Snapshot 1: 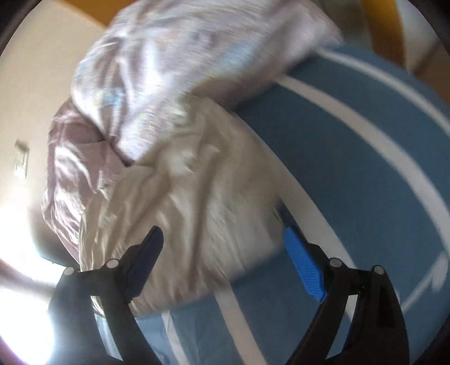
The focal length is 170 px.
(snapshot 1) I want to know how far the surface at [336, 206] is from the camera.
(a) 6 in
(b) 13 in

a

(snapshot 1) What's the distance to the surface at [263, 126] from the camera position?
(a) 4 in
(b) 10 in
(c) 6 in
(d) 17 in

b

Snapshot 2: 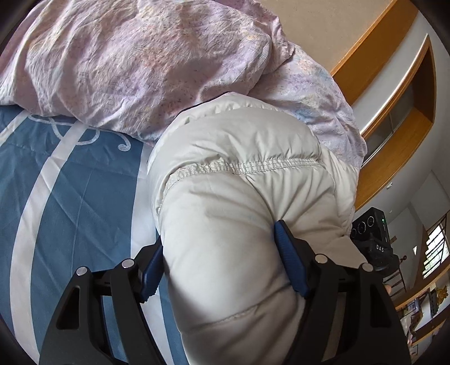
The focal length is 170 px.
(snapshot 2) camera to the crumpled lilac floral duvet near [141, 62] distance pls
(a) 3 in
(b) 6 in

b

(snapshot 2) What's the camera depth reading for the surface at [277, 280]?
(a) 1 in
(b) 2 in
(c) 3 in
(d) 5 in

c

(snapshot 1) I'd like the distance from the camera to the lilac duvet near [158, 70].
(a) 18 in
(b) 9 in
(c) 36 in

b

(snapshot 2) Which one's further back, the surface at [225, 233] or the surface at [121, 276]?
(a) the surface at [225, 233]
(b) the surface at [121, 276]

a

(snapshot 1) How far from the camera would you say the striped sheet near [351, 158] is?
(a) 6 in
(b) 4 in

a

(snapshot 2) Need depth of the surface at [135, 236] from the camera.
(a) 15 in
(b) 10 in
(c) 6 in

c

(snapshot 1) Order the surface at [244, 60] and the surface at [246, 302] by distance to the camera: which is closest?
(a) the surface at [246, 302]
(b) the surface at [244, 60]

a

